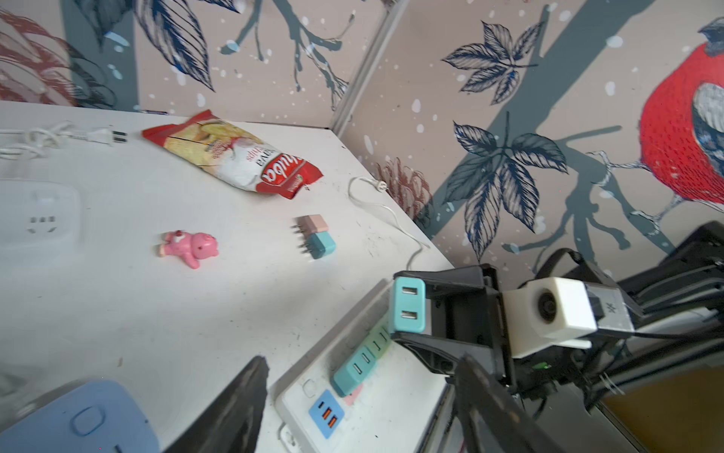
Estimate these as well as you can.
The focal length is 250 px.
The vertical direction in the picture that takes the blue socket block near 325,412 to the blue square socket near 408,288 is up.
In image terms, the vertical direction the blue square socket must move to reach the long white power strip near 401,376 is down.
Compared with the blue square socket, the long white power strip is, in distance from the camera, farther.
